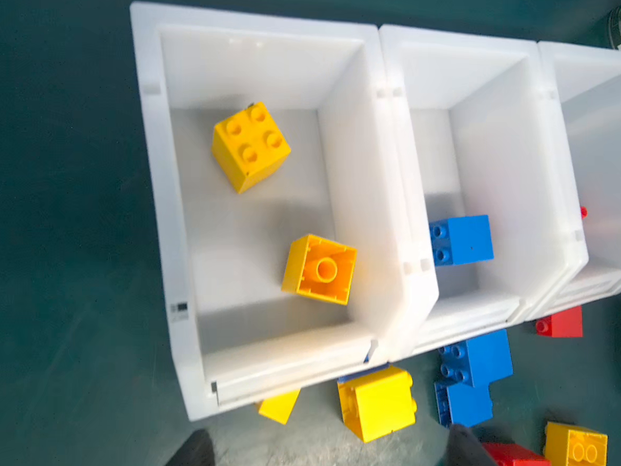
1. Sorting by position in the frame with the lowest in the image listed first, which of the yellow brick @ <574, 446> or the blue brick @ <462, 236> comes first?
The yellow brick
2. Would it be false to say the yellow brick @ <574, 446> is to the right of the blue brick @ <462, 236> from the camera's view?
No
3. Which way, right or left in the camera's view, would the yellow lego @ <322, 262> move if kicked on the side turned toward the blue brick @ <462, 236>?
Left
4. To push the yellow brick @ <574, 446> away from the yellow lego @ <322, 262>, should I put my hand on the right or left side of the yellow brick @ <574, 446>, as seen from the camera?
Left
